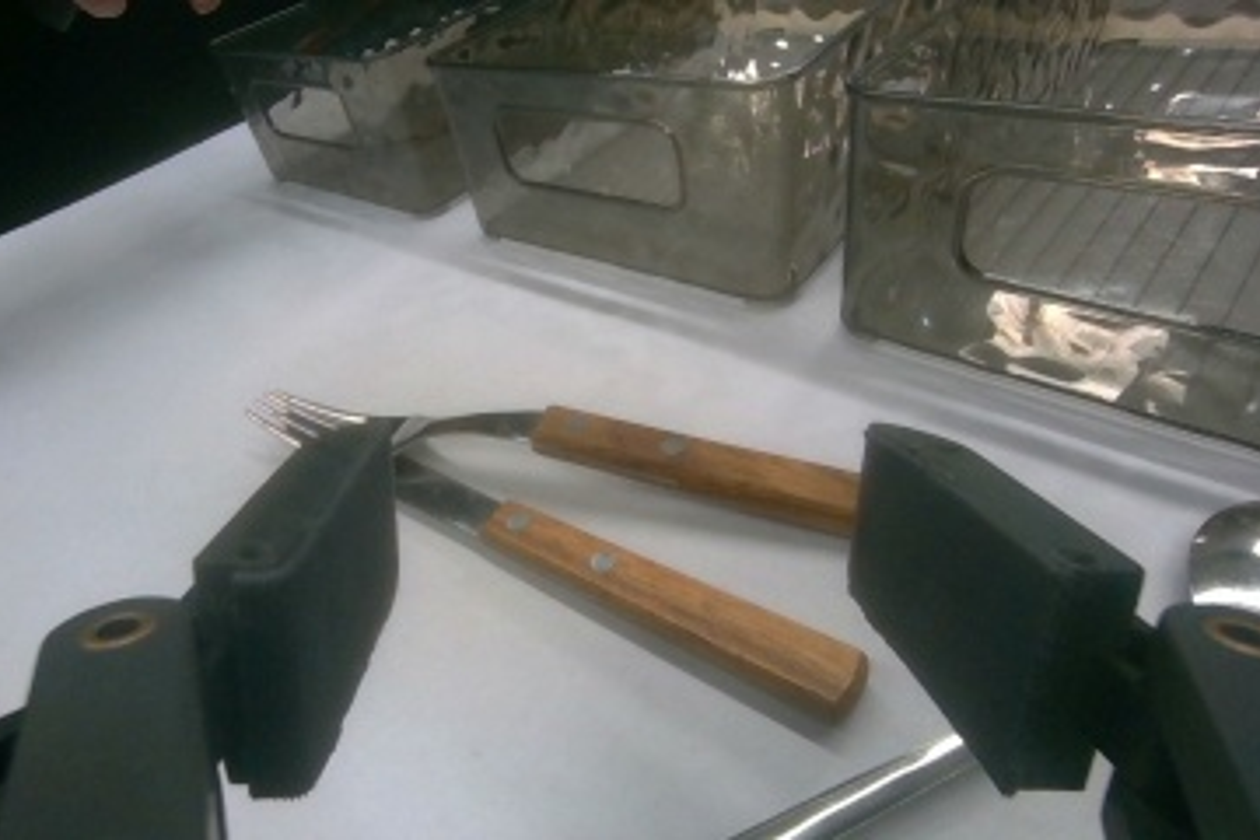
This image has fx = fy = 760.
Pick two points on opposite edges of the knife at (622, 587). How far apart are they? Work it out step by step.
True span ≈ 1.4 cm
Opposite edges: (613, 608), (638, 554)
Span in the image = √((638 − 613)² + (608 − 554)²) = 60 px
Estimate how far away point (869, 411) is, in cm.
21.7
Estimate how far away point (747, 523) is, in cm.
19.7
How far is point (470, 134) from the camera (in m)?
0.30
